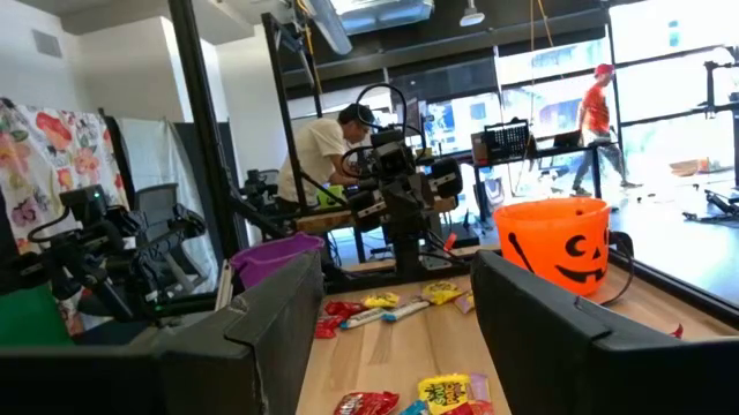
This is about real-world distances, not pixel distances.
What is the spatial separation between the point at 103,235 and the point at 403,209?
68.0 cm

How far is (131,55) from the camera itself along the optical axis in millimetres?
3304

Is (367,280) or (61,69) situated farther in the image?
(61,69)

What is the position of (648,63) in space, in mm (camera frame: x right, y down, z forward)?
(2999, -1507, 3969)

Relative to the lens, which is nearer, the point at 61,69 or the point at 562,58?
the point at 61,69

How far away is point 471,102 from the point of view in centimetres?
420.7

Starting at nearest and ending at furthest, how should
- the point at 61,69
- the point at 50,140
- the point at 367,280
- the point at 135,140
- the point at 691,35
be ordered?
the point at 367,280 < the point at 50,140 < the point at 135,140 < the point at 61,69 < the point at 691,35

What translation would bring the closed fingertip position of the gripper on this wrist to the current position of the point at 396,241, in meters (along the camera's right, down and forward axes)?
(0.048, 0.056, 0.653)

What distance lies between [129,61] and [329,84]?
200.6 cm

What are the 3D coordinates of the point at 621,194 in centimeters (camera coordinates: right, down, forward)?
(279.2, -11.6, 409.3)

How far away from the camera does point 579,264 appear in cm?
53.8

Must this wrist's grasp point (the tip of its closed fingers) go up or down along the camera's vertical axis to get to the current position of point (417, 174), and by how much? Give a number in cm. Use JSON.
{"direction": "up", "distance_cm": 6.6}

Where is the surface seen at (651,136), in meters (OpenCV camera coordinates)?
(3.051, -0.733, 3.991)

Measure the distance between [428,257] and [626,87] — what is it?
4.403 meters

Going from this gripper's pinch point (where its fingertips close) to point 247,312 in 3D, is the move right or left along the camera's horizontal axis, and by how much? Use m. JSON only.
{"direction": "left", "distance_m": 0.032}

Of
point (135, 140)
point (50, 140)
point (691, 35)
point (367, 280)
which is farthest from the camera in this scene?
point (691, 35)

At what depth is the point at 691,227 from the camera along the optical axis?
3205mm

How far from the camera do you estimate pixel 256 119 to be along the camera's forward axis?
3878 mm

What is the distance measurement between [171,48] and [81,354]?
155.08 inches

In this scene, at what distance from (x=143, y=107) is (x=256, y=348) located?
394.0 cm

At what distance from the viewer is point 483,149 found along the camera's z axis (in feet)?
11.877

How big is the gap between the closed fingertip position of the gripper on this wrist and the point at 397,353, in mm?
444

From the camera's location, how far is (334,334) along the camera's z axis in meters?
0.594

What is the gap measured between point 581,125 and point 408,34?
2.165 metres

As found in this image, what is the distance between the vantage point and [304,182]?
220.7 centimetres

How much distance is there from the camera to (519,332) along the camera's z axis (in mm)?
80
